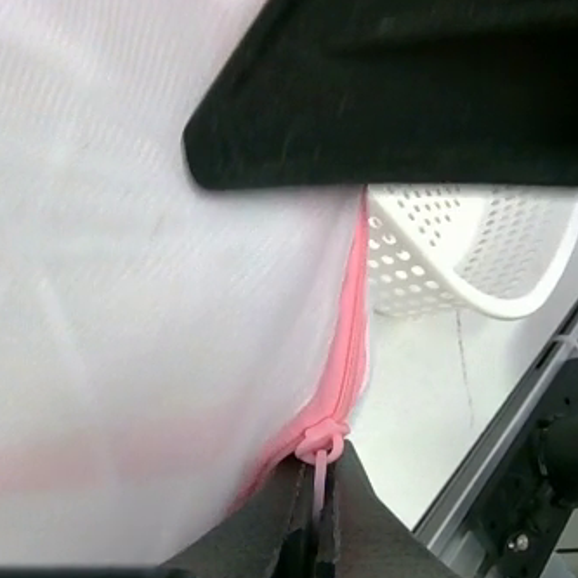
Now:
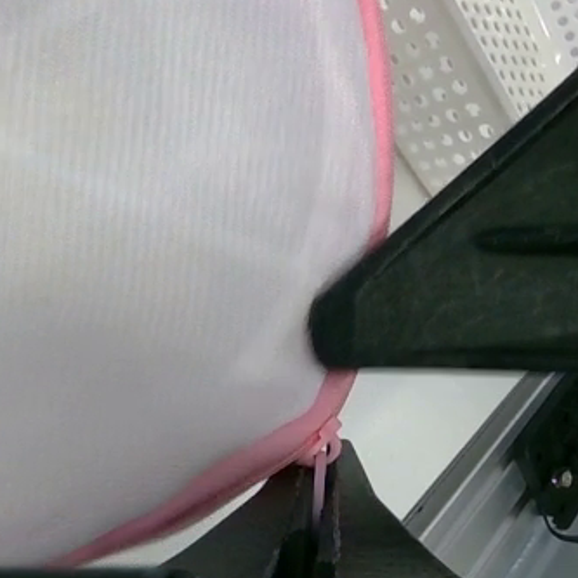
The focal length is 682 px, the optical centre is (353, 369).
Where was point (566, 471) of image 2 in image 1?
[521, 534]
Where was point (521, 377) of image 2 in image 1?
[469, 449]
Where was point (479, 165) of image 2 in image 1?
moved
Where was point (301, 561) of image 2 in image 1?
on the gripper
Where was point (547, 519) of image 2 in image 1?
out of view
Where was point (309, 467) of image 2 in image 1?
on the gripper
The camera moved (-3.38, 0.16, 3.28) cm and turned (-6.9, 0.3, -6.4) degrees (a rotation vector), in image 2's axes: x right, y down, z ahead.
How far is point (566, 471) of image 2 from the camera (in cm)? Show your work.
In image 1: (521, 534)
Lens distortion: small
With the camera's turn undone = (521, 534) rotated by (6.9, -0.3, 6.4) degrees = (499, 466)
Disparity in x = 499 - 566 = -67 px
Pixels from centre = 499 - 353 = 146 px
Depth = (focal length · move right - pixels from centre · move ahead) / disparity = (682 · (-3.38) - 146 · 3.28) / (-67) = (-2305.16 - 478.88) / (-67) = -2784.04 / (-67) = 41.6 cm
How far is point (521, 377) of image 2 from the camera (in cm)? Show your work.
In image 1: (469, 449)
Lens distortion: small
With the camera's turn undone = (469, 449) rotated by (6.9, -0.3, 6.4) degrees = (459, 379)
Disparity in x = 459 - 521 = -62 px
Pixels from centre = 459 - 353 = 106 px
Depth = (focal length · move right - pixels from centre · move ahead) / disparity = (682 · (-3.38) - 106 · 3.28) / (-62) = (-2305.16 - 347.68) / (-62) = -2652.84 / (-62) = 42.8 cm
